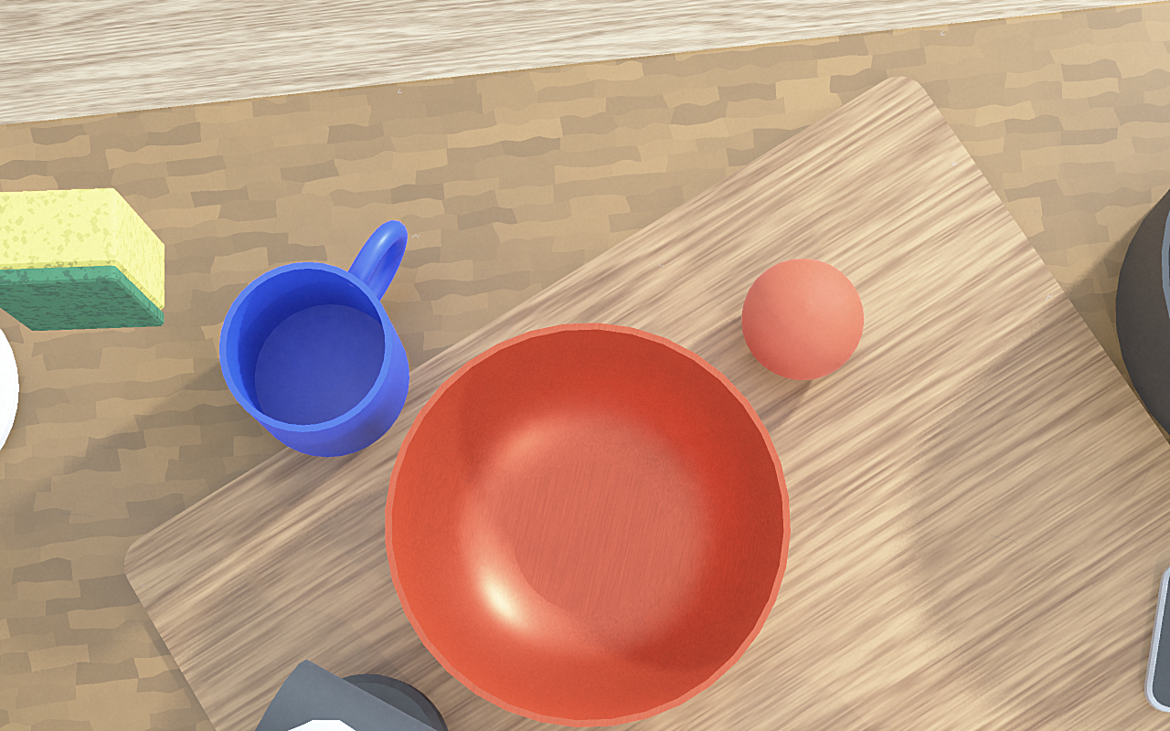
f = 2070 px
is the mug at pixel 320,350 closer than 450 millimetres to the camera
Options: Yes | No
No
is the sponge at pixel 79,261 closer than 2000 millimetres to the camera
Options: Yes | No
Yes
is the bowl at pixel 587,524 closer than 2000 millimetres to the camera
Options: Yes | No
Yes
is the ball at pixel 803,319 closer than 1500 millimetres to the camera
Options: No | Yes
Yes
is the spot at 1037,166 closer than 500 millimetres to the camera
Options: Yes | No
No
